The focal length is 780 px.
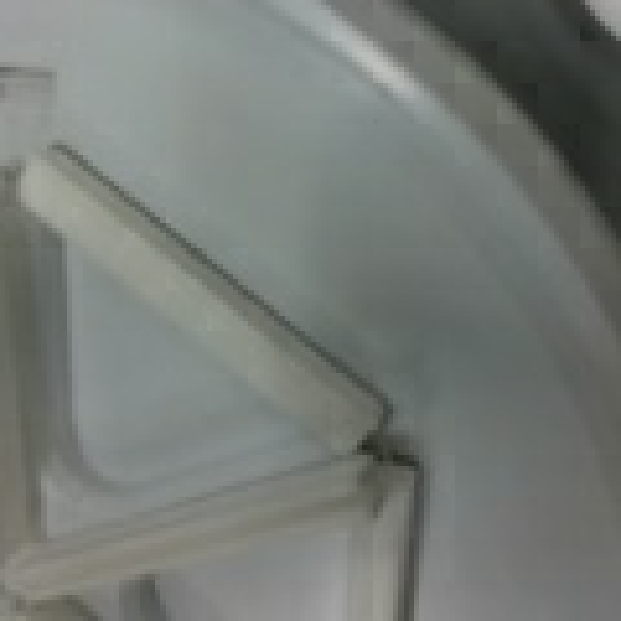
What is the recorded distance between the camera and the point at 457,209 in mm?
127

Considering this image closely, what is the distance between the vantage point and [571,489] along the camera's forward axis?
13.5cm

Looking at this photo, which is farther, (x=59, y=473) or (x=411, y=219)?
(x=59, y=473)

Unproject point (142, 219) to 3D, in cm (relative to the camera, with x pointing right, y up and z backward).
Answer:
(-3.6, 2.1, -14.4)

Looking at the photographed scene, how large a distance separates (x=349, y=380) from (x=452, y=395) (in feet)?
0.06

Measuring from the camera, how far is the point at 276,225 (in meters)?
0.14

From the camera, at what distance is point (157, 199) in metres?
0.15

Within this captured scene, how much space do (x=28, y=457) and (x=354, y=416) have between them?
0.237 feet

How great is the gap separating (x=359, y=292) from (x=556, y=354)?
1.38 inches

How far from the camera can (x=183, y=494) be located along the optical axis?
0.16 meters

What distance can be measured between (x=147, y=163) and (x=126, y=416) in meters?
0.05

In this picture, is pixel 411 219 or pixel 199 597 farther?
pixel 199 597

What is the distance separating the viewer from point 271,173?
0.14 metres

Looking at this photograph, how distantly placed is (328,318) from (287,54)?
45 mm

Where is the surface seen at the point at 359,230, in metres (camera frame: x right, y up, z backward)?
(0.004, 0.018, -0.135)

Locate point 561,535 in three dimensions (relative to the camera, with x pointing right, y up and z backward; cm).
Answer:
(4.0, -3.5, -13.9)

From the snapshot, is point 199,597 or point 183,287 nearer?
point 183,287

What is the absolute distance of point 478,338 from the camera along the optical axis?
13.4 cm

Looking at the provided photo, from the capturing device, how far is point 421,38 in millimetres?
127

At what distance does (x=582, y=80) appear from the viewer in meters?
0.13
